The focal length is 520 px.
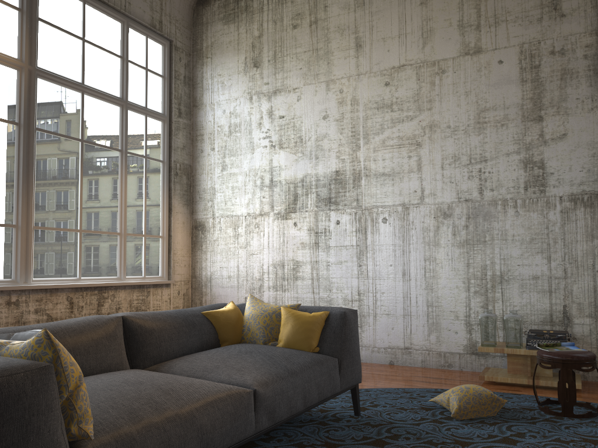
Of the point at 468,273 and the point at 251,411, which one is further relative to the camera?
the point at 468,273

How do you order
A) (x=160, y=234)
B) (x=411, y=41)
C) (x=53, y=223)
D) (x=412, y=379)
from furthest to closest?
1. (x=160, y=234)
2. (x=411, y=41)
3. (x=53, y=223)
4. (x=412, y=379)

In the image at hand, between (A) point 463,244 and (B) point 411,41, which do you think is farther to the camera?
(B) point 411,41

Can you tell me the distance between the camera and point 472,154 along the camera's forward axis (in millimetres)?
5722

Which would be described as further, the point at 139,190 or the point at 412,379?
the point at 139,190

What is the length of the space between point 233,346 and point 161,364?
506mm

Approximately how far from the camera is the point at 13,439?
1546mm

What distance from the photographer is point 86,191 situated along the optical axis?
597 cm

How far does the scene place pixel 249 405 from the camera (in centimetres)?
264

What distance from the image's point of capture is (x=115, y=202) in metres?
6.35

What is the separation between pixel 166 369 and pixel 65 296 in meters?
3.07

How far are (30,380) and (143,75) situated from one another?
5.97 metres

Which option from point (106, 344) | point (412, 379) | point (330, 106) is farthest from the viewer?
point (330, 106)

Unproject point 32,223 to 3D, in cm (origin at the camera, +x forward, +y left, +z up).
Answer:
(531, 274, 17)

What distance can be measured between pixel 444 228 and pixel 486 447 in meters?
3.00

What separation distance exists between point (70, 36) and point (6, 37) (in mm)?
815

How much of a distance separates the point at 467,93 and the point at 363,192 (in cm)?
161

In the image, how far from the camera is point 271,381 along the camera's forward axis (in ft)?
9.51

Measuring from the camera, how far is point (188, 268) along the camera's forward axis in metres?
7.43

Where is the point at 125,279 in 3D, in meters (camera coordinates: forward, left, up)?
(6.40, 2.15, -0.48)

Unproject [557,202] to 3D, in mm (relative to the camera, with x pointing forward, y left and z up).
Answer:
(5307, -2650, 396)

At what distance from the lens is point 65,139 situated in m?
5.74

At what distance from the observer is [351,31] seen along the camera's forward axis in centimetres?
646
